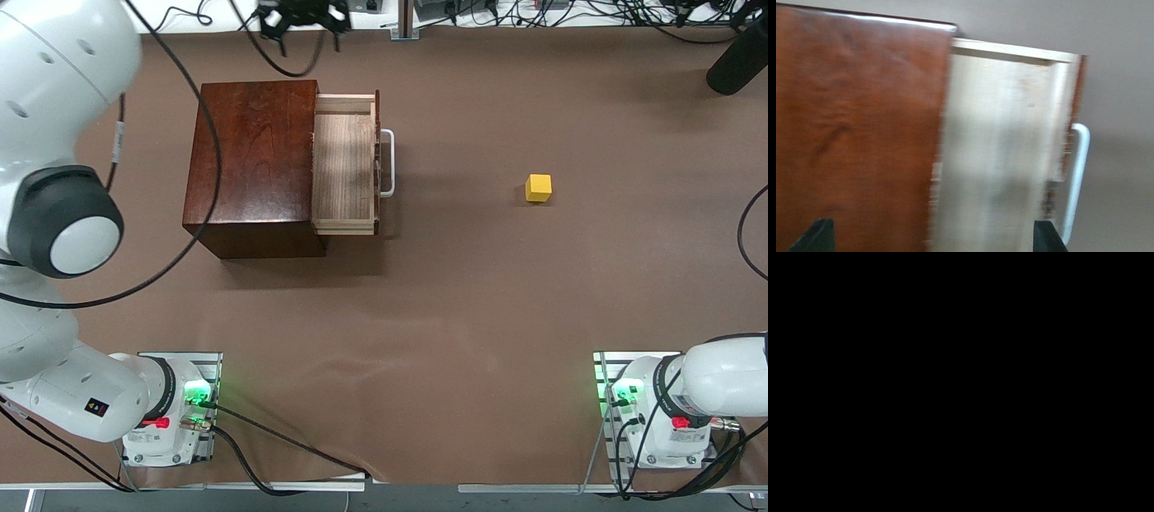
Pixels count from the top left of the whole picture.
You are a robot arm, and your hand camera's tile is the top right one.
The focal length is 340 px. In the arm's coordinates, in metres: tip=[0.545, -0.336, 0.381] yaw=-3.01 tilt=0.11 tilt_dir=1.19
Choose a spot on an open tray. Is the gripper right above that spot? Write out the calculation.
Open tray: at (1001, 166)
Spot straight below the gripper: (958, 110)
Error right in the image ≈ 0.055 m
Error up in the image ≈ -0.074 m
Image right, in the arm's axes = (cos(yaw), sin(yaw)) = (cos(-3.01), sin(-3.01)) = (-0.991, -0.131)
Image up, in the arm's axes = (-sin(yaw), cos(yaw)) = (0.131, -0.991)
Move = error right × image right + error up × image up = 0.055 × (-0.991, -0.131) + (-0.074) × (0.131, -0.991) = (-0.064, 0.066) m
New position = tip + move = (0.545, -0.336) + (-0.064, 0.066) = (0.481, -0.270) m
Length of the move = √((-0.064)² + 0.066²) = 0.092 m
Lined up (within 0.02 m)? 0.092 ≥ 0.02, so no
